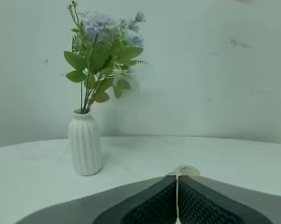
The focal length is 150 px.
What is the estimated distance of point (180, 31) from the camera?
14.75 inches

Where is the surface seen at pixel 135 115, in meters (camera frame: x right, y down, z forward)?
(-0.015, 0.009, 0.445)

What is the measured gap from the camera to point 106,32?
229mm

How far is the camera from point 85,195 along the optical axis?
0.25 m

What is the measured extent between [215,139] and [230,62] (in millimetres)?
246

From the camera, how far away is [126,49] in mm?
257

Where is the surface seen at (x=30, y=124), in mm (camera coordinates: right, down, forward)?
(-362, 43, 468)

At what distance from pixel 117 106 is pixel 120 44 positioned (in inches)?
8.28

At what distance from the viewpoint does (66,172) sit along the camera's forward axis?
297 mm

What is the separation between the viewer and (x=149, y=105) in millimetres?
437

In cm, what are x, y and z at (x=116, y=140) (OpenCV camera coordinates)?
(-6.8, 7.9, 42.9)

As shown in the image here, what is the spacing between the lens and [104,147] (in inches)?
15.41

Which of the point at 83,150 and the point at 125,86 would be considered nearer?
the point at 83,150

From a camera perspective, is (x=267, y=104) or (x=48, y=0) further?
(x=267, y=104)

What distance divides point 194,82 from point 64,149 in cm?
39.1

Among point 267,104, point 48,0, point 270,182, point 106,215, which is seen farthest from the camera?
point 267,104

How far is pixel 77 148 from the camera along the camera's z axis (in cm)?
27.2

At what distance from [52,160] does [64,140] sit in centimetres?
10.0

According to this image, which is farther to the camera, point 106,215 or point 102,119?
point 102,119

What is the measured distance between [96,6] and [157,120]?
36.2 cm

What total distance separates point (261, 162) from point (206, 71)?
29.4 cm

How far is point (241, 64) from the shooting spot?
1.278 ft

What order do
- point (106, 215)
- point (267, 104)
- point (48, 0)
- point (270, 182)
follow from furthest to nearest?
1. point (267, 104)
2. point (48, 0)
3. point (270, 182)
4. point (106, 215)
